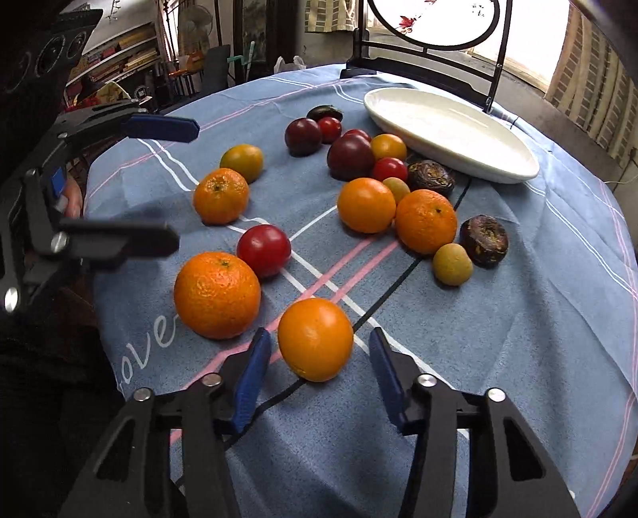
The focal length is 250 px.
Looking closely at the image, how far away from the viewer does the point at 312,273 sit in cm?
14.6

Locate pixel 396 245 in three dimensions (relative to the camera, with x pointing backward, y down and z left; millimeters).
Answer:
(-160, -18, -51)

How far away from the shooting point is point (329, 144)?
0.241m

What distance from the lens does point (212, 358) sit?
0.357ft

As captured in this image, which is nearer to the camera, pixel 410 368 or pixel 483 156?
pixel 410 368

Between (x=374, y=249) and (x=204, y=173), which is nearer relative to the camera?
(x=374, y=249)

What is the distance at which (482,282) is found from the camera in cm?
14.4

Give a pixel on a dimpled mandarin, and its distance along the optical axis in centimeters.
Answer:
(217, 295), 10.1 centimeters

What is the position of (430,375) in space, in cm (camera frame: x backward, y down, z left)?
(-7.5, 3.7, -3.9)

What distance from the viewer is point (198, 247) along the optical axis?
15.1cm

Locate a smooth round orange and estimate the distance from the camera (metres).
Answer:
(315,338), 0.095 metres

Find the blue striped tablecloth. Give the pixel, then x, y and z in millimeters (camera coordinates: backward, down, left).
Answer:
(498, 338), at (-121, 42, -111)

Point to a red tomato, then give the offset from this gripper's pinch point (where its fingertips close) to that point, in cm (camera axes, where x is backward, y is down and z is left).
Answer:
(263, 250), offset (0.0, -4.8, 3.2)

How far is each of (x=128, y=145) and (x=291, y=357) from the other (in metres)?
0.450

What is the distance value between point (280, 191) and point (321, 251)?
7.0 centimetres

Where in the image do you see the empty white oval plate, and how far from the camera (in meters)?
(450, 133), 0.270 meters

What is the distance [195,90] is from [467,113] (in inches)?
132.17

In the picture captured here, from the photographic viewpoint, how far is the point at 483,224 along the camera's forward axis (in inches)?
5.99

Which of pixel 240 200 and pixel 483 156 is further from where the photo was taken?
pixel 483 156

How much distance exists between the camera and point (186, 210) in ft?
0.572

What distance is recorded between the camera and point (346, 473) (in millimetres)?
83

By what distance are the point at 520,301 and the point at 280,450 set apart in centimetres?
17.9
